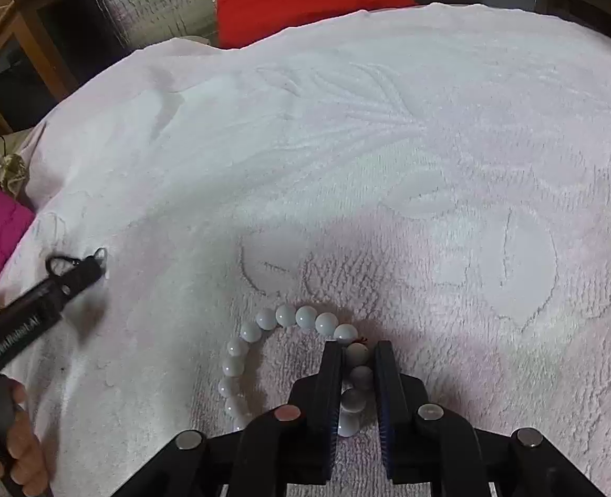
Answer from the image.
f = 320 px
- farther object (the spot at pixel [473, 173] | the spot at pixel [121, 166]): The spot at pixel [121, 166].
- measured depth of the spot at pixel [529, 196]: 13.6 cm.
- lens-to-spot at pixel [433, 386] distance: 10.7 cm.
